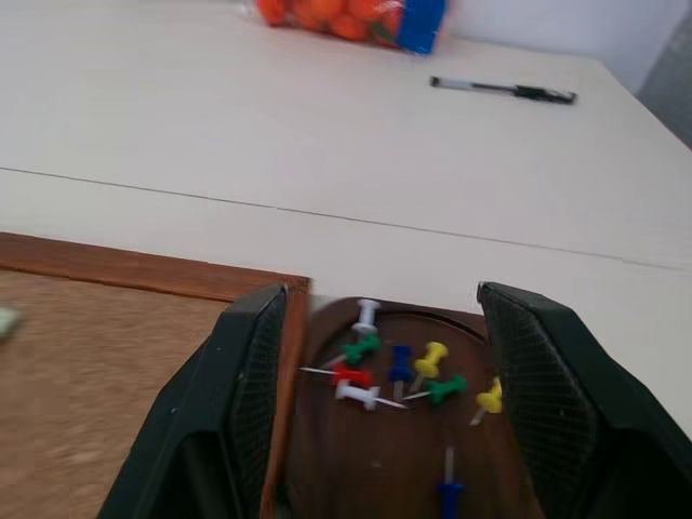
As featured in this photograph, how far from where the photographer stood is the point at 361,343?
0.172 m

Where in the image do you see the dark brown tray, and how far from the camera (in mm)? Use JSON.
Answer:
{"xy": [358, 476], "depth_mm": 136}

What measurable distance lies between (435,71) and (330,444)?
414 mm

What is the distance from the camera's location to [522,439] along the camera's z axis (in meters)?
0.080

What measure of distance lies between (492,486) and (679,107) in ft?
2.012

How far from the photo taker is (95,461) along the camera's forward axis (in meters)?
0.125

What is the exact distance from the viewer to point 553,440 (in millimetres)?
69

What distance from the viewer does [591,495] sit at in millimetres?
62

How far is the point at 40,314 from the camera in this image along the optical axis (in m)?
0.160

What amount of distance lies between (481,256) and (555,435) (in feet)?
0.583

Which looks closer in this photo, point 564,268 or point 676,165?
point 564,268

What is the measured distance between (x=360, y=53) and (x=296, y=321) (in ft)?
1.232

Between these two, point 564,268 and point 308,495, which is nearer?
point 308,495

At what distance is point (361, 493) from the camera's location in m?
0.132

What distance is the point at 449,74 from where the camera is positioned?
44.5 centimetres

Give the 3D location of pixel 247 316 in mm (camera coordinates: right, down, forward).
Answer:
(-16, 10, 77)

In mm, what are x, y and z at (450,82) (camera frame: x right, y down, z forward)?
(113, -175, 416)

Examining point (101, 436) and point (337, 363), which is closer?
point (101, 436)
